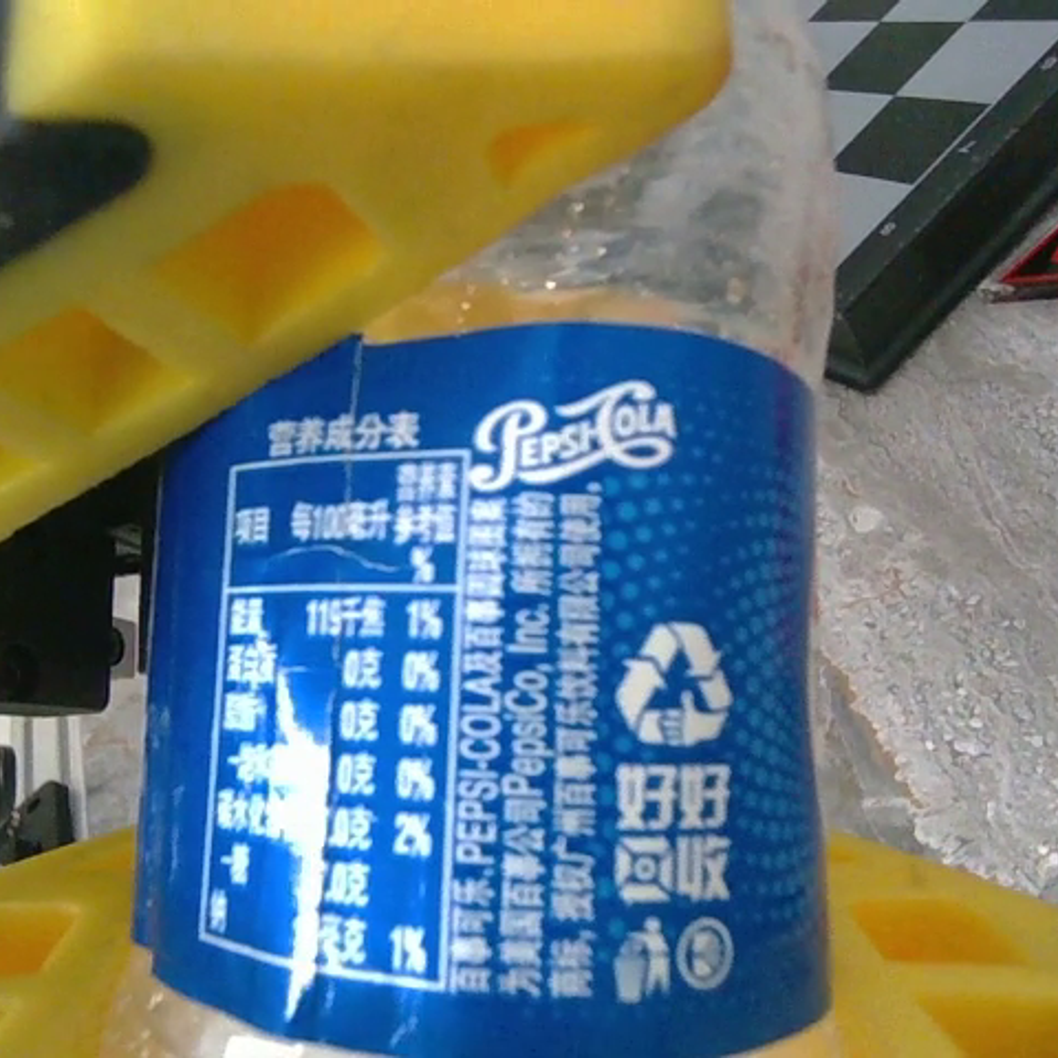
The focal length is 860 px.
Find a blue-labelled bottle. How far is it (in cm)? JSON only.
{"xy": [483, 781], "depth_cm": 4.8}
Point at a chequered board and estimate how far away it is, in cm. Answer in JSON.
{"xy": [940, 82], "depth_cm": 31.7}
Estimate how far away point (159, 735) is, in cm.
6.1
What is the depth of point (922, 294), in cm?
30.0
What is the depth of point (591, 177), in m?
0.05
